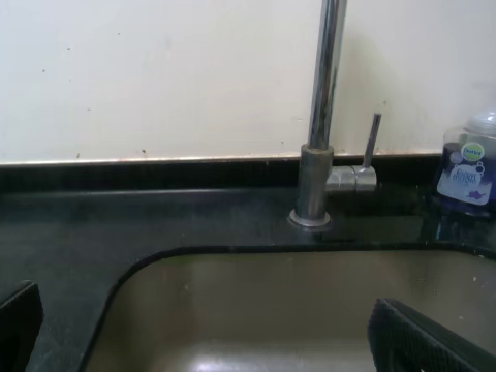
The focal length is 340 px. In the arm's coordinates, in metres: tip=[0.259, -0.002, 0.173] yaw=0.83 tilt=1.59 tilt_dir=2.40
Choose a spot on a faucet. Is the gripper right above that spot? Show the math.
Faucet: at (321, 114)
Spot straight below the gripper: below the image
Error right in the image: about 0.118 m
Error up in the image: about 0.295 m
Image right, in the arm's axes = (cos(yaw), sin(yaw)) = (cos(0.83), sin(0.83)) = (0.675, 0.738)
Image up, in the arm's axes = (-sin(yaw), cos(yaw)) = (-0.738, 0.675)
Move = error right * image right + error up * image up = 0.118 * (0.675, 0.738) + 0.295 * (-0.738, 0.675) = (-0.138, 0.286) m
New position = tip + move = (0.259, -0.002) + (-0.138, 0.286) = (0.121, 0.284) m
Length of the move = sqrt((-0.138)^2 + 0.286^2) = 0.318 m
Lined up (within 0.02 m)? 0.318 >= 0.02, so no
